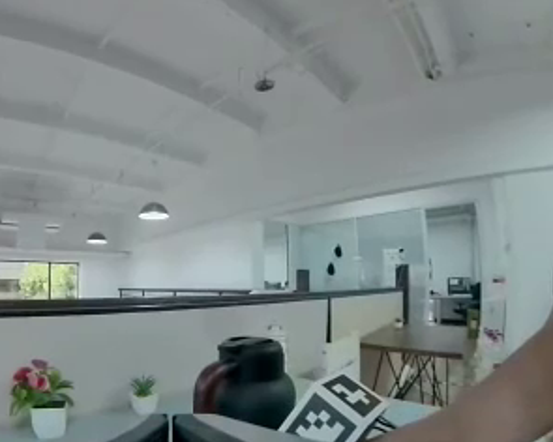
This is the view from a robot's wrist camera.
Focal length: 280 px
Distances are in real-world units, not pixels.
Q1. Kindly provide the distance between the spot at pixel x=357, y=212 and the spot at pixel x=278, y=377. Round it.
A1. about 5.5m

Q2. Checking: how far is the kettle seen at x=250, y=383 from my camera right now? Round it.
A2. about 0.4m

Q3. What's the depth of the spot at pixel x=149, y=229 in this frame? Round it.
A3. about 5.5m

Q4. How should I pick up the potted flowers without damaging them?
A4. Hold the pot, not the blooms

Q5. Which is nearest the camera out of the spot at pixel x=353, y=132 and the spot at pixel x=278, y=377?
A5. the spot at pixel x=278, y=377

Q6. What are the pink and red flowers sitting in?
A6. A white pot

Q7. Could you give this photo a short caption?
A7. A bright office with potted plants by a partition

